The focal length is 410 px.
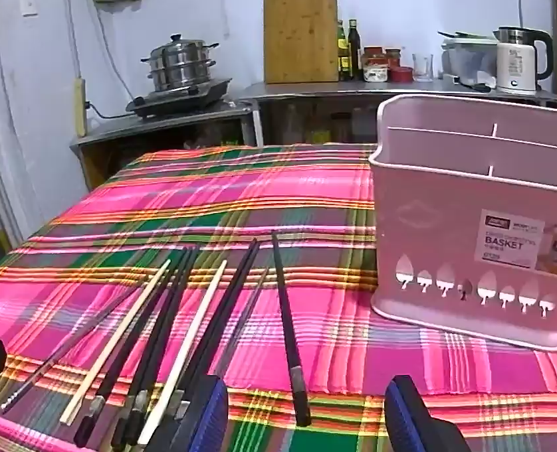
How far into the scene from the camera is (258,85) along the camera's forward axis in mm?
1659

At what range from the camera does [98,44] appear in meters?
1.541

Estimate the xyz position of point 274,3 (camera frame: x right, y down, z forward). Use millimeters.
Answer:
(-30, -957, 1570)

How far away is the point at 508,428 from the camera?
170mm

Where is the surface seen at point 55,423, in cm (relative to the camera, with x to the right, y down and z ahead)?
(-14.8, 12.2, 21.4)

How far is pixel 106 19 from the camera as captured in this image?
1638mm

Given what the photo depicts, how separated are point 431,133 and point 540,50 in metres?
1.291

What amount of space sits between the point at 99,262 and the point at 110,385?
0.650 ft

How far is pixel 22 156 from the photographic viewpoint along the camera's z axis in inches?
48.39

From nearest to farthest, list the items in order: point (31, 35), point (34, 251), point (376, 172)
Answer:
1. point (376, 172)
2. point (34, 251)
3. point (31, 35)

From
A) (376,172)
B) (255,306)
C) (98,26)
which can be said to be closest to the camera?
(376,172)

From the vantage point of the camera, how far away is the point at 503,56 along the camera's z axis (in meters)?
1.150

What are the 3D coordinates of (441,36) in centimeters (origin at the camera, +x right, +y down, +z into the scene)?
(66.7, -82.6, 151.1)

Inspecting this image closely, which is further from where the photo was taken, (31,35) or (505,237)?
(31,35)

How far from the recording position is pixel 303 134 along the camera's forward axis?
1668 millimetres

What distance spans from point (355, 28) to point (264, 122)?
58.5cm

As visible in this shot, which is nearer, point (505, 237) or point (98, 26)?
point (505, 237)

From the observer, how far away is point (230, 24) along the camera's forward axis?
1.656 metres

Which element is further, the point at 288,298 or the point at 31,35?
the point at 31,35

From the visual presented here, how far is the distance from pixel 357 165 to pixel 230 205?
20.3 cm

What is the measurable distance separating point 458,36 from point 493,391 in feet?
4.951

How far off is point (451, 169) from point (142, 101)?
138.5cm

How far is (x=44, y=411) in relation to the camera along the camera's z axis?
224mm
